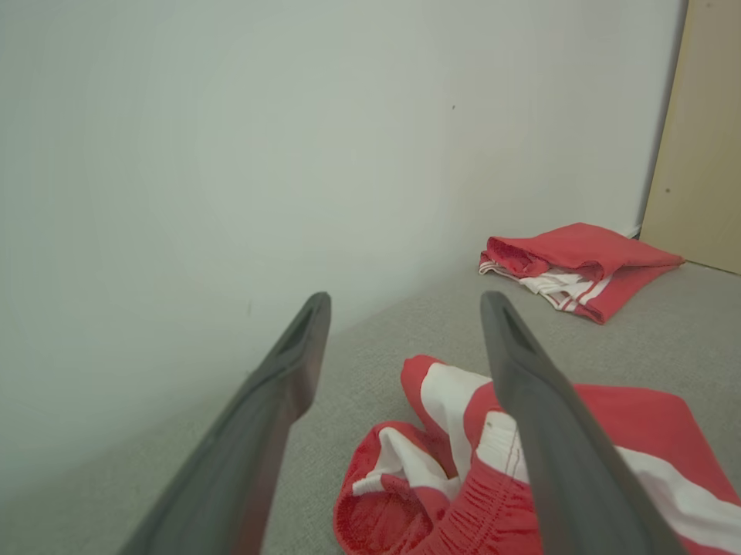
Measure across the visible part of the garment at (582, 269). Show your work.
Actual span ~ 19.0 cm
Edges: (493, 236), (638, 290)
Span in the image = sqrt((638 - 493)**2 + (290 - 236)**2) = 155 px
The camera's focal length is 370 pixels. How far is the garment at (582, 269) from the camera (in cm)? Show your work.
Depth = focal length * actual span / span in the image = 370 * 19.0 / 155 = 45.4 cm
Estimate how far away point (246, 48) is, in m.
0.393
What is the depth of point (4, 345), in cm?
33.8
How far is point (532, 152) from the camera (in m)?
0.761
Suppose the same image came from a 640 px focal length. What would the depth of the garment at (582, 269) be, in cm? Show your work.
Depth = focal length * actual span / span in the image = 640 * 19.0 / 155 = 78.5 cm
